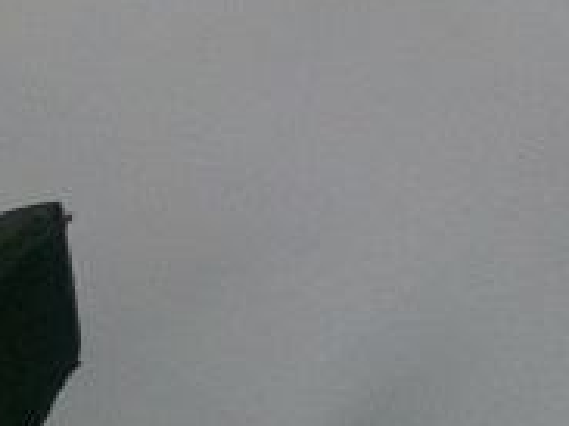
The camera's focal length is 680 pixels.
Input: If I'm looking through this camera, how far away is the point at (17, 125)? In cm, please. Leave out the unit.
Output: 25.2
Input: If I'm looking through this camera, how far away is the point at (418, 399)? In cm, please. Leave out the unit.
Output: 17.2
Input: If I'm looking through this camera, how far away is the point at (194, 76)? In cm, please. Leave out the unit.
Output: 27.9
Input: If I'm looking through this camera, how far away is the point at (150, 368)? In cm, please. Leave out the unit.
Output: 17.9
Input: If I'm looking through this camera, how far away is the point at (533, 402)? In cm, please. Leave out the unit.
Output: 17.1
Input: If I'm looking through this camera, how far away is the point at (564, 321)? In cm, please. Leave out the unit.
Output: 19.0
